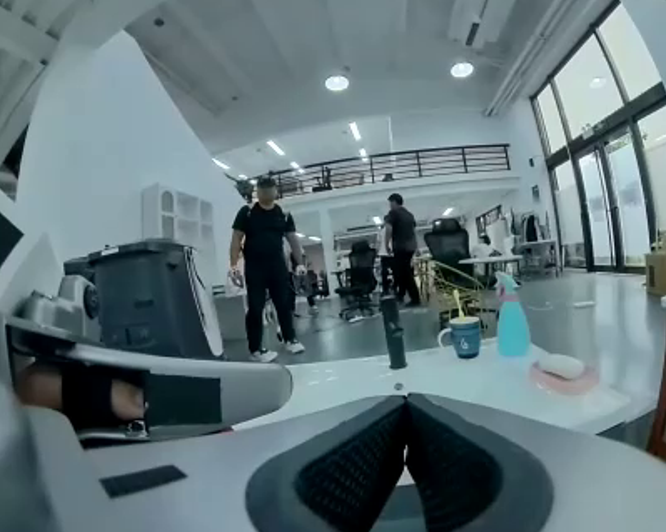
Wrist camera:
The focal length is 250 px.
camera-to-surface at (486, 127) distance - 5.05 m
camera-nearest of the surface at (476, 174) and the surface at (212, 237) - the surface at (212, 237)
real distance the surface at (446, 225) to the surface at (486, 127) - 4.84 m
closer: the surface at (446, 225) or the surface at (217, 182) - the surface at (446, 225)
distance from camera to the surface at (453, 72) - 4.10 m
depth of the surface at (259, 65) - 4.69 m
